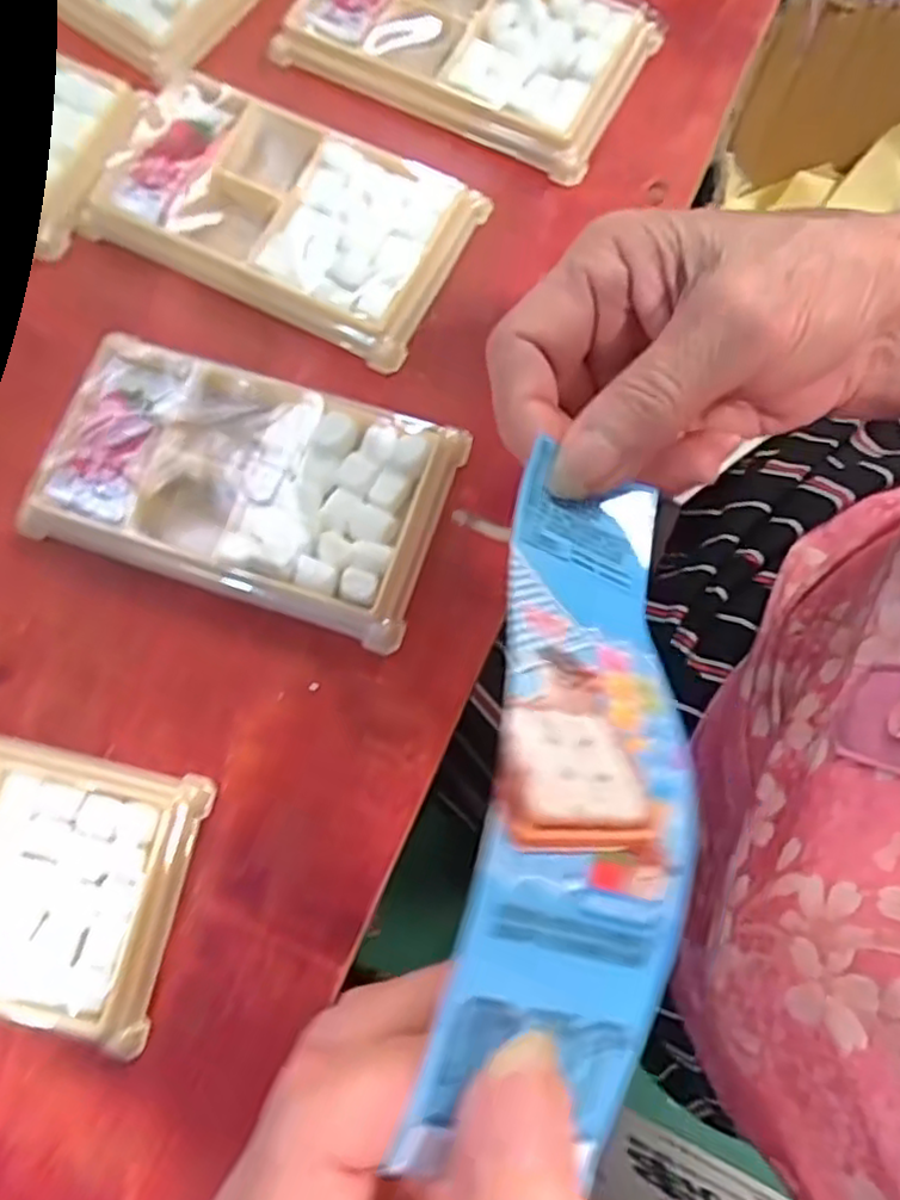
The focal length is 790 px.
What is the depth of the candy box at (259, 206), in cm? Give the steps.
Opposite edges: (126, 141), (441, 287)
Actual size: about 13.1 cm
Apparent size = sqrt((441 - 126)^2 + (287 - 141)^2) = 347 px
Depth = focal length * actual size / apparent size = 790 * 13.1 / 347 = 29.8 cm
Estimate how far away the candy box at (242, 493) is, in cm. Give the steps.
Opposite edges: (56, 427), (428, 550)
Actual size: about 13.4 cm
Apparent size = sqrt((428 - 56)^2 + (550 - 427)^2) = 392 px
Depth = focal length * actual size / apparent size = 790 * 13.4 / 392 = 27.0 cm
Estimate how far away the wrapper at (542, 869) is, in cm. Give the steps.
Opposite edges: (547, 436), (398, 1176)
Actual size: about 15.0 cm
Apparent size = sqrt((547 - 398)^2 + (1176 - 436)^2) = 755 px
Depth = focal length * actual size / apparent size = 790 * 15.0 / 755 = 15.7 cm
